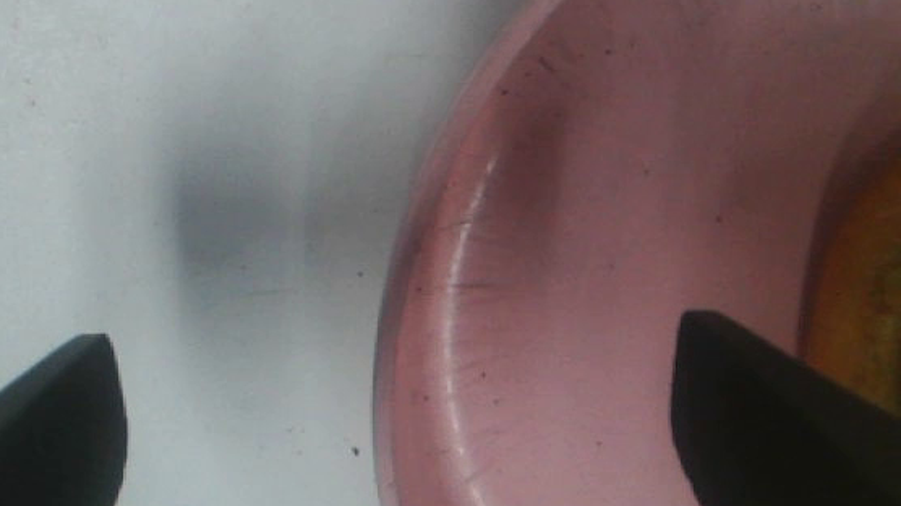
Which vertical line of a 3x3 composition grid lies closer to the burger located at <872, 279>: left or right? right
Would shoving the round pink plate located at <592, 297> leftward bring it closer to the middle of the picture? yes
